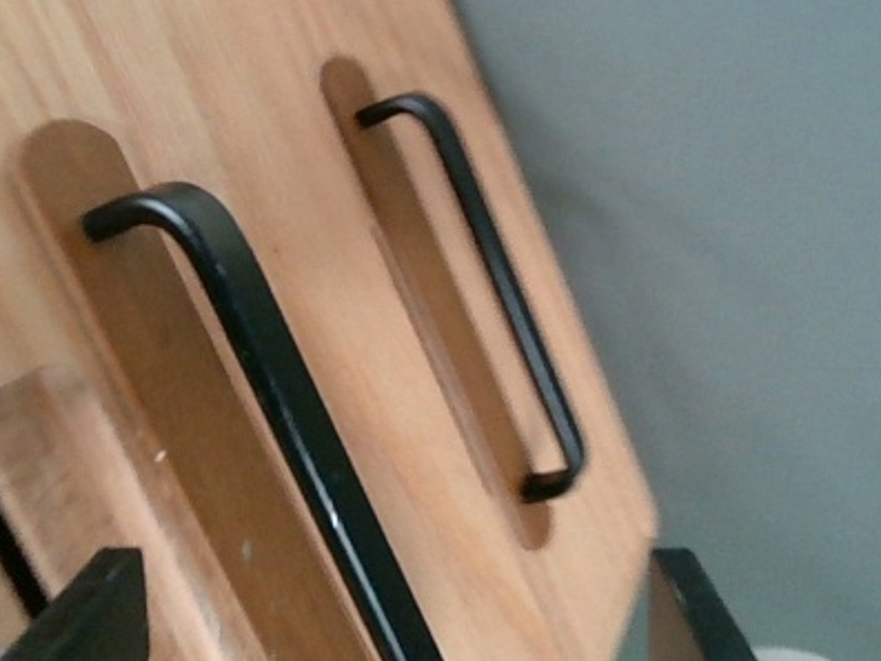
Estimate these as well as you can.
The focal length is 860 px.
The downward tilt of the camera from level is 55 deg.
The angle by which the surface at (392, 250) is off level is 89 deg.
